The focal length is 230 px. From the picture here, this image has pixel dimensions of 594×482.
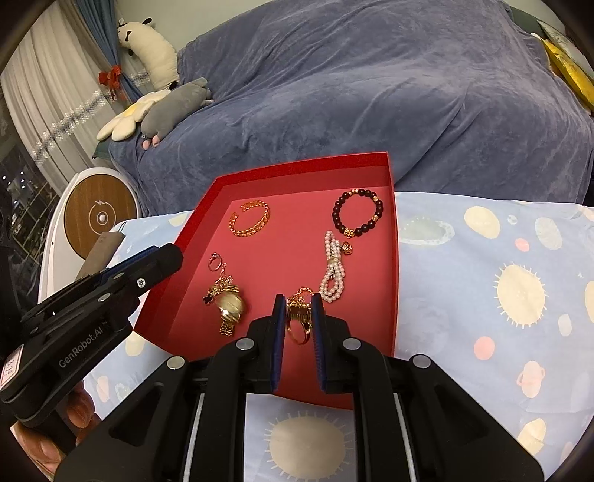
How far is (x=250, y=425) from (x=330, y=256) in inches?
6.69

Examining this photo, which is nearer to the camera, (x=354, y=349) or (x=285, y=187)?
(x=354, y=349)

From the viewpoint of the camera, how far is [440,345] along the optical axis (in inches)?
5.41

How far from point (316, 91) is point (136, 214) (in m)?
1.071

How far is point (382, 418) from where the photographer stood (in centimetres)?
4.3

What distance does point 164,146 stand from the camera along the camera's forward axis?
830mm

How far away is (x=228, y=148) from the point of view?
730 millimetres

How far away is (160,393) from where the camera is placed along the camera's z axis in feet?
0.166

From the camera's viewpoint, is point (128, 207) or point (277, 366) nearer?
point (277, 366)

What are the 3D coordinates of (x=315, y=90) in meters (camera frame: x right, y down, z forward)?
(0.055, -0.468, 0.599)

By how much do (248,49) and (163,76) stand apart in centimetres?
77.4

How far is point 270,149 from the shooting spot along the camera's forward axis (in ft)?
2.255

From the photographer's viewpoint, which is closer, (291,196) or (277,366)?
(277,366)

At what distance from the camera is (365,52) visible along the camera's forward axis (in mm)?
649

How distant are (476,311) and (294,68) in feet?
3.362

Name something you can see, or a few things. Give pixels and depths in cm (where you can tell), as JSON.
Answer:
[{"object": "gold ring", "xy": [297, 332]}, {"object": "watch", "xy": [231, 306], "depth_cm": 20.8}]

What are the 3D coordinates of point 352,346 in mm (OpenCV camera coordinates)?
(20, 39, 76)

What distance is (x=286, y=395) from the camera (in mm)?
149
